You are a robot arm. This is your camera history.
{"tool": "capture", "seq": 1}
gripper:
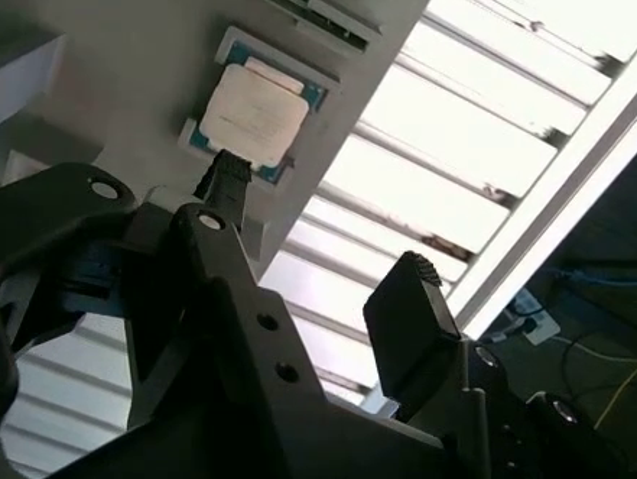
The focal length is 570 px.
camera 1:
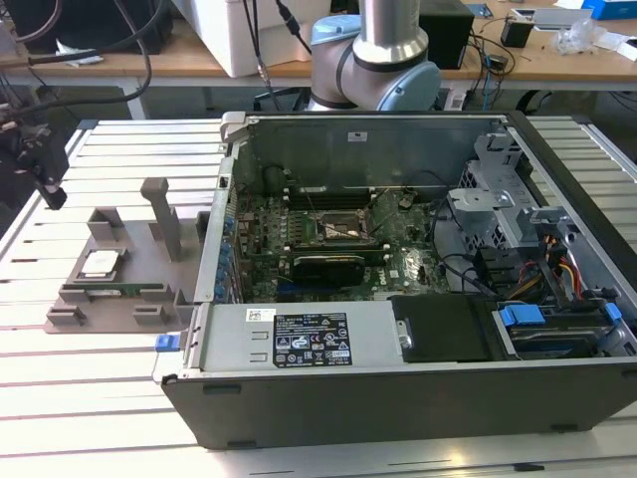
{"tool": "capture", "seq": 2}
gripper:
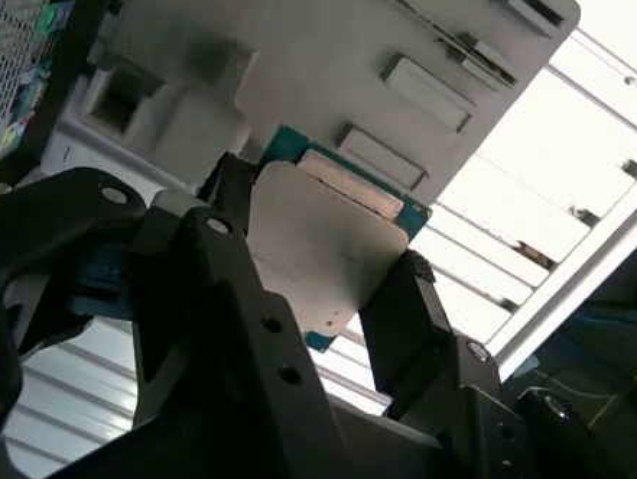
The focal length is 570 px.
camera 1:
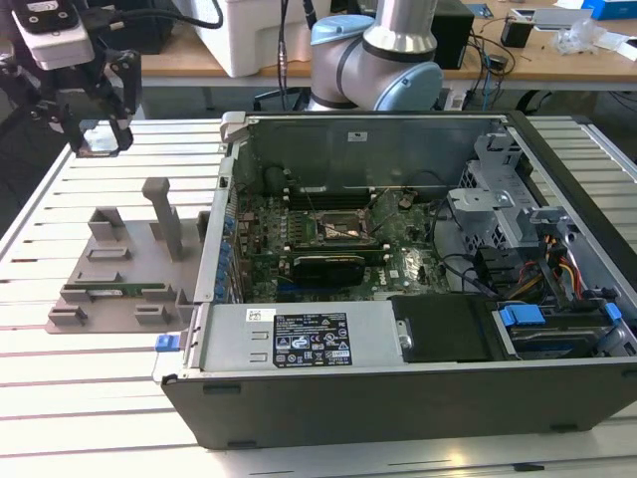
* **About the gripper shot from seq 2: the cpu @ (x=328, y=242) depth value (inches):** 5.8
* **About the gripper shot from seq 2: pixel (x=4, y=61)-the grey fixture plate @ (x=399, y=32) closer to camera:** pixel (x=4, y=61)
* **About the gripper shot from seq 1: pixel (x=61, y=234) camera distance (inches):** 3.5
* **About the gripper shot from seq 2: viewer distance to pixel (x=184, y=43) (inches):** 12.6
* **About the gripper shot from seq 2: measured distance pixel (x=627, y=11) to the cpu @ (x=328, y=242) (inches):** 11.1
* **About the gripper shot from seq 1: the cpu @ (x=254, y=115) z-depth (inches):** 10.6
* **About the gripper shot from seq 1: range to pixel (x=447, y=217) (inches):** 12.7
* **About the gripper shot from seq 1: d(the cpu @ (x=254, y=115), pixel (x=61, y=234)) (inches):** 7.4
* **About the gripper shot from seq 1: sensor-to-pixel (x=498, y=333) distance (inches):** 54.7
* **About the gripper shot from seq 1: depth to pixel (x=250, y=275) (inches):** 3.9
